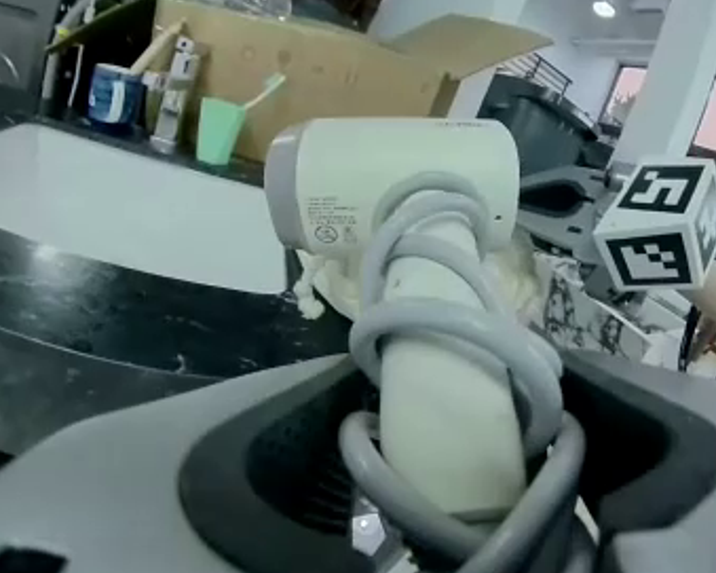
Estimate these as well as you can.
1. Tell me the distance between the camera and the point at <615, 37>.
327.4 centimeters
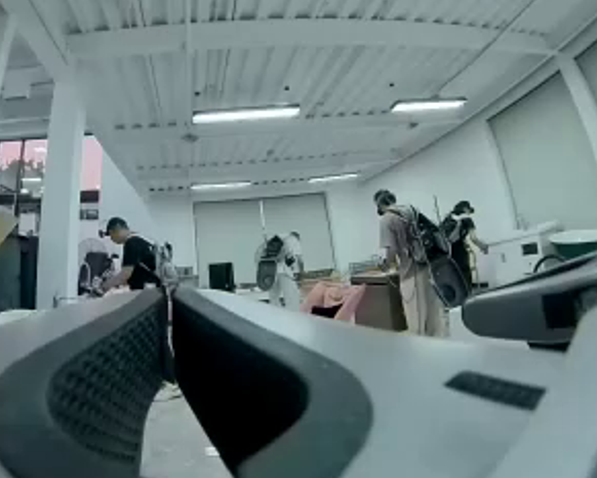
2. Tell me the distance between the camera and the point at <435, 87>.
409.7 centimeters
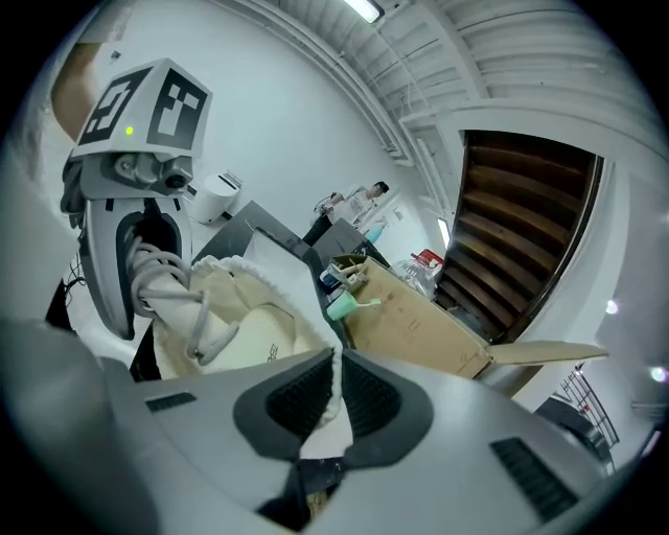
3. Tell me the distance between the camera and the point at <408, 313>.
40.4 centimeters
